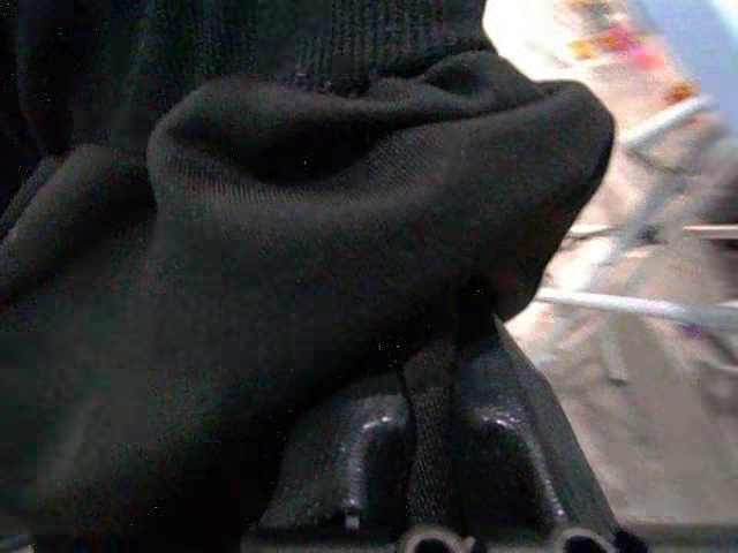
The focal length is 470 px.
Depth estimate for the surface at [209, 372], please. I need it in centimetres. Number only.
6.4
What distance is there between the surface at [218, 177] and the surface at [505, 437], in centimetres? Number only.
5.4
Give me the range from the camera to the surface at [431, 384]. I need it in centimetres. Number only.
6.7
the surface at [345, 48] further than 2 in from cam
Yep
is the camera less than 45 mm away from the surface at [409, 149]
Nope
